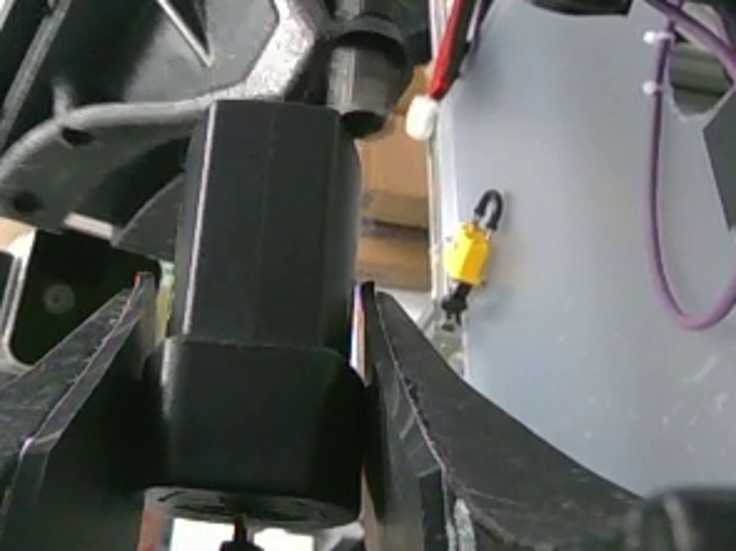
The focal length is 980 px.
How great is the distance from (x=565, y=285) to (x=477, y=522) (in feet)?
2.084

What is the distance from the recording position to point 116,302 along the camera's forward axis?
132 millimetres

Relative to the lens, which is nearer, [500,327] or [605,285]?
[605,285]

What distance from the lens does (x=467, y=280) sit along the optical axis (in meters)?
0.836

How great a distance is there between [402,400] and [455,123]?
90.8cm

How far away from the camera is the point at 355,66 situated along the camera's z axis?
5.94 inches

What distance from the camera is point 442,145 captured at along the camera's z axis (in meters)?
1.017

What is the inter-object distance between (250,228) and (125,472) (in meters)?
0.033

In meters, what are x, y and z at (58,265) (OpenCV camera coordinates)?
(-0.087, -0.003, 0.271)

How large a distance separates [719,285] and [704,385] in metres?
0.051

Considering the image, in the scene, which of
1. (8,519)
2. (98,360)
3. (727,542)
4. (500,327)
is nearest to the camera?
(727,542)

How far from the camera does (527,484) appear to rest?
77mm

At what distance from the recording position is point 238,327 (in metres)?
0.113

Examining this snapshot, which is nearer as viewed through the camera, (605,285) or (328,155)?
(328,155)

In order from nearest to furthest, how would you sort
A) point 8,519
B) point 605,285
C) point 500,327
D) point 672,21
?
1. point 8,519
2. point 672,21
3. point 605,285
4. point 500,327

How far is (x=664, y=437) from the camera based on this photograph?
1.781ft

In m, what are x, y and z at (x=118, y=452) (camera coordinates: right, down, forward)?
(-0.029, 0.020, 0.114)

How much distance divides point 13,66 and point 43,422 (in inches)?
6.30

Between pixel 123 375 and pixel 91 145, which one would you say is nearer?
pixel 123 375

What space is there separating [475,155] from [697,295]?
1.342 feet

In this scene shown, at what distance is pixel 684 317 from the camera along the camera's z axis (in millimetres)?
529

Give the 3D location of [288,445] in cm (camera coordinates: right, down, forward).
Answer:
(-0.9, 1.8, 10.9)

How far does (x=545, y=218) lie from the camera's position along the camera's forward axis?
736 mm
